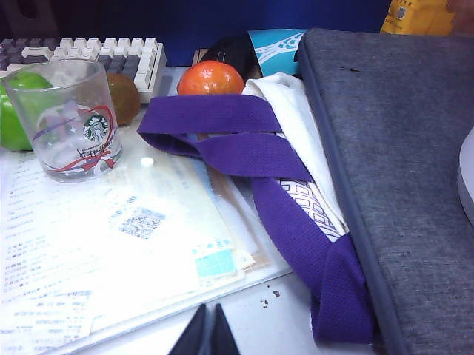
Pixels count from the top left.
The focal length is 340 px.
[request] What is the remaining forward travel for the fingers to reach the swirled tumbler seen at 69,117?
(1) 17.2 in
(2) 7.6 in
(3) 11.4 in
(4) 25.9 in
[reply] 2
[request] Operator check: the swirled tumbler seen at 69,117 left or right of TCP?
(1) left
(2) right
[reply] 1
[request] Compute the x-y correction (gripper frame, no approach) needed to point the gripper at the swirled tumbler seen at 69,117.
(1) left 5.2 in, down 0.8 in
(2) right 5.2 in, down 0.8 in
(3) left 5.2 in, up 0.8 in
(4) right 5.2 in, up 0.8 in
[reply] 1
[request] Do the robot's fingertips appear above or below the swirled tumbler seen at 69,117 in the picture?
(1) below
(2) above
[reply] 1
